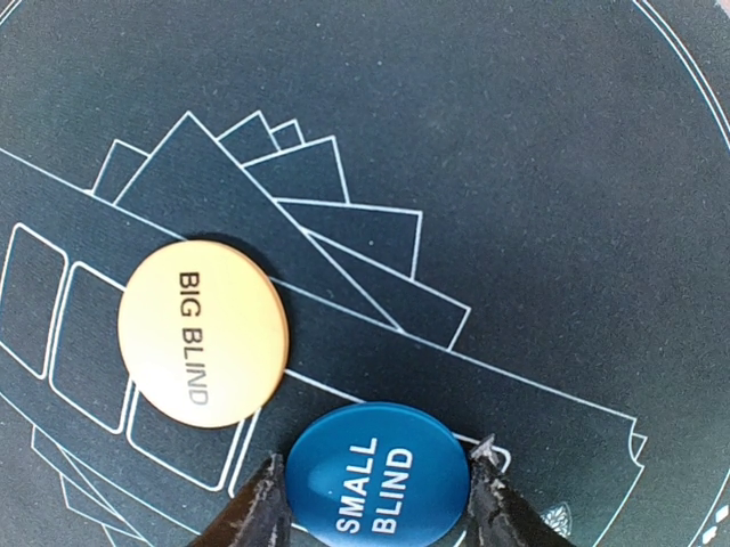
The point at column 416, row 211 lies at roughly 9 centimeters from the camera.
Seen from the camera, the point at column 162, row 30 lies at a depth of 9 centimeters.
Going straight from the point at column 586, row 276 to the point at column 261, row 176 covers 9 centimeters.
